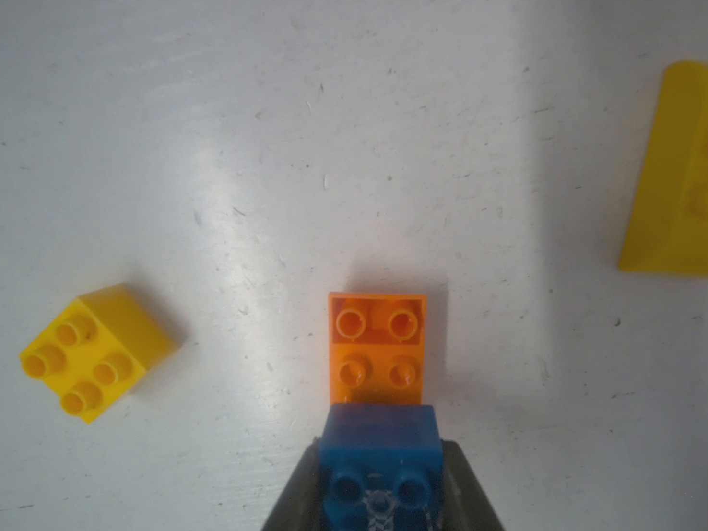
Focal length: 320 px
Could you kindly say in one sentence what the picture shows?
The picture shows a view from above of colourful toy bricks on a light, marked surface, with a blue one held at the bottom edge.

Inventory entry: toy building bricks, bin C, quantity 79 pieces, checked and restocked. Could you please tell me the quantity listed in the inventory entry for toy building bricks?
79 pieces

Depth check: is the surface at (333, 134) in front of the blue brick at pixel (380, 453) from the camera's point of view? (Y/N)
N

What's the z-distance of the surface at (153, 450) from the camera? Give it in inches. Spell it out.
five inches

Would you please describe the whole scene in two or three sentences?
Several toy building bricks rest on a pale, scuffed surface. An orange brick is near the middle, a yellow one is on the left, and another yellow piece is partly cut off at the right edge. A blue brick is at the bottom, between what look like dark gripper fingers.

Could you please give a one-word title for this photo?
Bricks

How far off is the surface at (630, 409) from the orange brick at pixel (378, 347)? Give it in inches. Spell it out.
four inches

